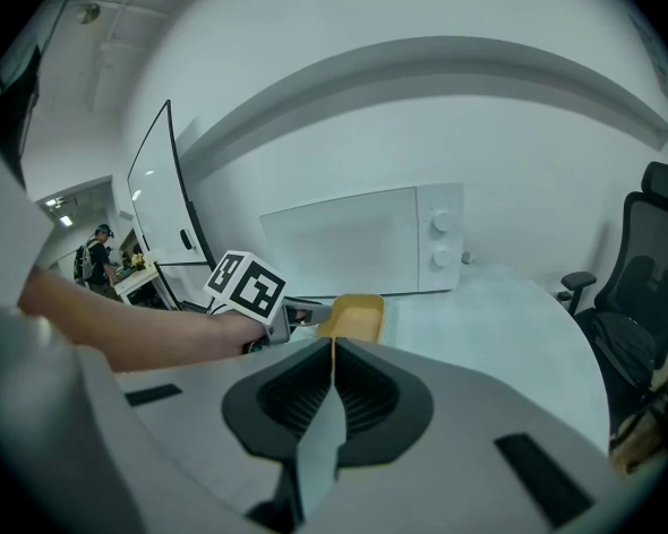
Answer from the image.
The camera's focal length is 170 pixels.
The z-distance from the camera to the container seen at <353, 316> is 38.4 centimetres.
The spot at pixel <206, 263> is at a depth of 79.4 centimetres.
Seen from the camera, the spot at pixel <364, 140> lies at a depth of 56.2 centimetres.
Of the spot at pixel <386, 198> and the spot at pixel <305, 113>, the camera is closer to the spot at pixel <386, 198>.
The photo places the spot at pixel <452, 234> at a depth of 29.9 centimetres.
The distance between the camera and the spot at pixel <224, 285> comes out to 17.0 centimetres.
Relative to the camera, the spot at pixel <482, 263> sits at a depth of 43.3 centimetres.
